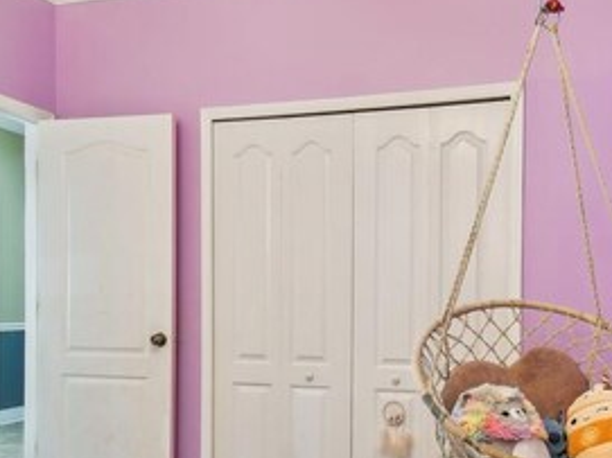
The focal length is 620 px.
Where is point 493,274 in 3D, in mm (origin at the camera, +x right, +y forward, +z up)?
(826, 2593, -199)

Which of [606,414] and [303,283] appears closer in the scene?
[606,414]

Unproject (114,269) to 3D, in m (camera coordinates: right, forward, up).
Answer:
(-0.92, 3.24, -0.22)

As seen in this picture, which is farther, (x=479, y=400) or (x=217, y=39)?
(x=217, y=39)

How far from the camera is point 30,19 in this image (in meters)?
3.48

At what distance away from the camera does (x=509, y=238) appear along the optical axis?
2574 millimetres

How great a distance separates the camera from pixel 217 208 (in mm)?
3178

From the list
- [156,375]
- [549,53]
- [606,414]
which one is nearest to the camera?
[606,414]

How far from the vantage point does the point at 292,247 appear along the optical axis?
3.01 m

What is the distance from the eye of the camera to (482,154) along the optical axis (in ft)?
8.74

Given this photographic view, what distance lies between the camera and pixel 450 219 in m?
2.70

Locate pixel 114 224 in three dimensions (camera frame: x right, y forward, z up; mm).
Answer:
(-915, 3265, 0)

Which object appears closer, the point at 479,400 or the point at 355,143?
the point at 479,400

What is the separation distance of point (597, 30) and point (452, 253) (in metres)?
1.09

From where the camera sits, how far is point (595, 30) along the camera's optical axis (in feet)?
8.25

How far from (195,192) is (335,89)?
0.87 metres

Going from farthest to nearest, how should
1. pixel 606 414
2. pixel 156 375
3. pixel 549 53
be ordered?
pixel 156 375 > pixel 549 53 > pixel 606 414

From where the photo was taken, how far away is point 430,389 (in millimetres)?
1663

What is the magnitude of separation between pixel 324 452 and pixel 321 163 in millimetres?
1363

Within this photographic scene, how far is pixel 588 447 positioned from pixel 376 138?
1732 mm

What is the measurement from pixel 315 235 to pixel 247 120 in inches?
26.2

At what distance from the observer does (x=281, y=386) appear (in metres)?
2.95

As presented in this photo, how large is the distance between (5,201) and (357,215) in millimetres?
4415
